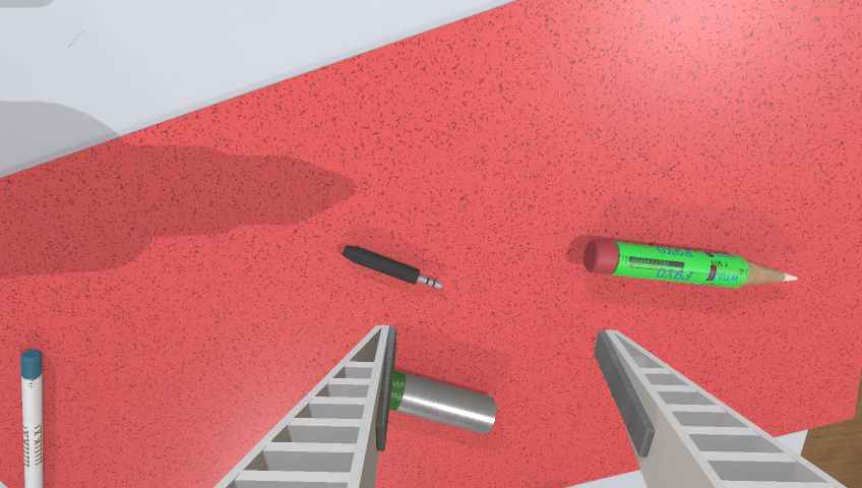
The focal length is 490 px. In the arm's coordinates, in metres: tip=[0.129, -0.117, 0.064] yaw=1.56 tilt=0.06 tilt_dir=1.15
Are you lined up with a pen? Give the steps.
Pen: at (33, 417)
Going straight down, the gripper lands at: (453, 175)
Error right in the picture ≈ -0.231 m
Error up in the picture ≈ -0.139 m
Picture right, in the arm's axes = (cos(yaw), sin(yaw)) = (cos(1.56), sin(1.56)) = (0.011, 1.000)
Picture up, in the arm's axes = (-sin(yaw), cos(yaw)) = (-1.000, 0.011)
Move = error right × picture right + error up × picture up = -0.231 × (0.011, 1.000) + (-0.139) × (-1.000, 0.011) = (0.136, -0.233) m
Goal = tip + move = (0.129, -0.117) + (0.136, -0.233) = (0.265, -0.350) m
Length of the move = √(0.136² + (-0.233)²) = 0.270 m
Lined up (within 0.02 m)? 0.270 ≥ 0.02, so no
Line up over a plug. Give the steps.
Plug: at (387, 266)
Going straight down, the gripper lands at: (453, 175)
Error right in the picture ≈ -0.032 m
Error up in the picture ≈ -0.044 m
Picture right, in the arm's axes = (cos(yaw), sin(yaw)) = (cos(1.56), sin(1.56)) = (0.011, 1.000)
Picture up, in the arm's axes = (-sin(yaw), cos(yaw)) = (-1.000, 0.011)
Move = error right × picture right + error up × picture up = -0.032 × (0.011, 1.000) + (-0.044) × (-1.000, 0.011) = (0.044, -0.032) m
Goal = tip + move = (0.129, -0.117) + (0.044, -0.032) = (0.173, -0.149) m
Length of the move = √(0.044² + (-0.032)²) = 0.054 m
Lined up before the move (within 0.02 m)? 0.054 ≥ 0.02, so no
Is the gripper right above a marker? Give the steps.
Marker: at (676, 264)
Going straight down, the gripper lands at: (453, 175)
Error right in the picture ≈ 0.108 m
Error up in the picture ≈ -0.040 m
Picture right, in the arm's axes = (cos(yaw), sin(yaw)) = (cos(1.56), sin(1.56)) = (0.011, 1.000)
Picture up, in the arm's axes = (-sin(yaw), cos(yaw)) = (-1.000, 0.011)
Move = error right × picture right + error up × picture up = 0.108 × (0.011, 1.000) + (-0.040) × (-1.000, 0.011) = (0.041, 0.108) m
Goal = tip + move = (0.129, -0.117) + (0.041, 0.108) = (0.170, -0.009) m
Length of the move = √(0.041² + 0.108²) = 0.116 m
Lined up (within 0.02 m)? 0.116 ≥ 0.02, so no
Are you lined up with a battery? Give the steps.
Battery: at (442, 403)
Going straight down, the gripper lands at: (453, 175)
Error right in the picture ≈ -0.003 m
Error up in the picture ≈ -0.125 m
Picture right, in the arm's axes = (cos(yaw), sin(yaw)) = (cos(1.56), sin(1.56)) = (0.011, 1.000)
Picture up, in the arm's axes = (-sin(yaw), cos(yaw)) = (-1.000, 0.011)
Move = error right × picture right + error up × picture up = -0.003 × (0.011, 1.000) + (-0.125) × (-1.000, 0.011) = (0.125, -0.004) m
Goal = tip + move = (0.129, -0.117) + (0.125, -0.004) = (0.254, -0.121) m
Length of the move = √(0.125² + (-0.004)²) = 0.125 m
Lined up (within 0.02 m)? 0.125 ≥ 0.02, so no
